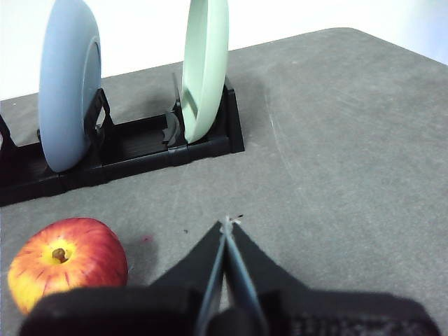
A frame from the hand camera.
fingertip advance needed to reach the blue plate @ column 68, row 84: 18 centimeters
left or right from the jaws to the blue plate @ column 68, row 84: Left
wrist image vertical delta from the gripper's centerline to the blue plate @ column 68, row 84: Up: 4 centimeters
